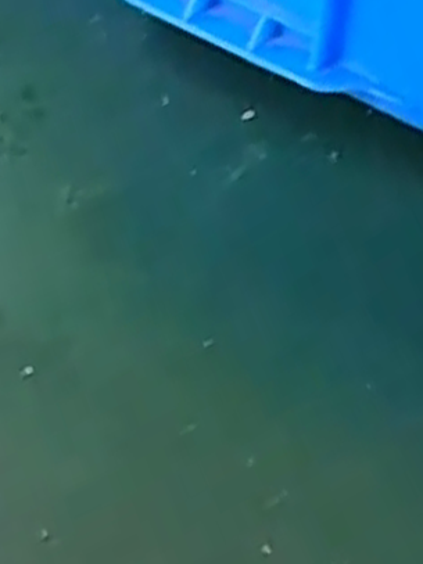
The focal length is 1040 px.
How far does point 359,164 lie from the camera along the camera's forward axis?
1.169ft

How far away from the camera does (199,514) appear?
28.8 centimetres

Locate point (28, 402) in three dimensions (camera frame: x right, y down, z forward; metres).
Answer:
(-0.053, 0.035, 0.309)

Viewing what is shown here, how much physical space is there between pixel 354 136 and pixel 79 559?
0.170 metres

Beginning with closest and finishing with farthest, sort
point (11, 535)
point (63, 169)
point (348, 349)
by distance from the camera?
point (11, 535)
point (348, 349)
point (63, 169)

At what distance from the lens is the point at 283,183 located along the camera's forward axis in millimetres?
353

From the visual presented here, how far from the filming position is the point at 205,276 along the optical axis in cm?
33.1

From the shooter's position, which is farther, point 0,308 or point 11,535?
point 0,308

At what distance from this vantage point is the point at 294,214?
0.347m

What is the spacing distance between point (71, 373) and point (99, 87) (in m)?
0.117

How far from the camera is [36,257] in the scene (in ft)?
1.103

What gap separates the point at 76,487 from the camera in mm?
295

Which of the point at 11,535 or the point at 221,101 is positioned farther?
the point at 221,101

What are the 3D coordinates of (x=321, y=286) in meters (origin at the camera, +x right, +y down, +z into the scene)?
(0.035, 0.001, 0.329)

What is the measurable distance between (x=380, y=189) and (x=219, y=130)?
0.198ft

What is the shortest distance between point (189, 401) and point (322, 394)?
0.039m

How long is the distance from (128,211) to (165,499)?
0.332ft

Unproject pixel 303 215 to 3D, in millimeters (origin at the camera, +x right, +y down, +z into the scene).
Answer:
(31, -22, 347)

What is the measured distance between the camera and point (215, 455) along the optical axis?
0.297 m

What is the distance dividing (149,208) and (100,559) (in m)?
0.116

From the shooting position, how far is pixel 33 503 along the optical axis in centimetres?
29.2

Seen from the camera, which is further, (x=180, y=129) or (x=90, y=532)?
(x=180, y=129)

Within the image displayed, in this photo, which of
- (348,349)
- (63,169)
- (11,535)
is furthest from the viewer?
(63,169)
